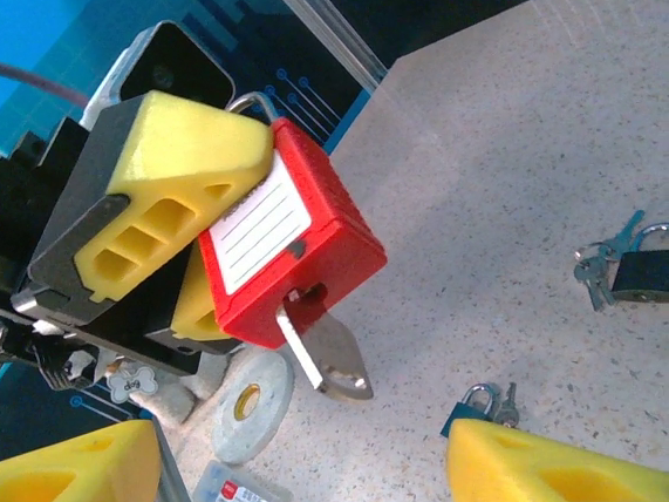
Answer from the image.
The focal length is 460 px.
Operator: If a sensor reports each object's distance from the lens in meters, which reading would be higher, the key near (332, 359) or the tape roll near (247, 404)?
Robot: The tape roll
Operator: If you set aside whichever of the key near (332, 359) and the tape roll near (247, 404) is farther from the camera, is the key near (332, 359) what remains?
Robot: Yes
